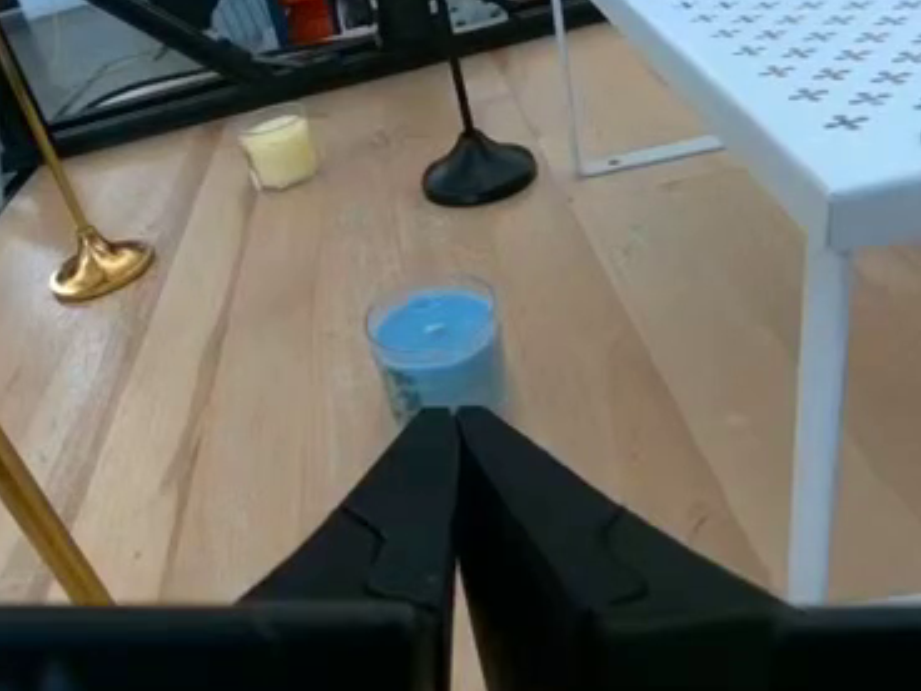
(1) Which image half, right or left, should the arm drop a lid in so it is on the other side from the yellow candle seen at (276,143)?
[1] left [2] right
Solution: 2
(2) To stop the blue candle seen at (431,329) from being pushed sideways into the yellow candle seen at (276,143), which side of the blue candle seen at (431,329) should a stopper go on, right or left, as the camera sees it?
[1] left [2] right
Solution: 1
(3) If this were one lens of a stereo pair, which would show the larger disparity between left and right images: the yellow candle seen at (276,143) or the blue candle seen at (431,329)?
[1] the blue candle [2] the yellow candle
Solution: 1
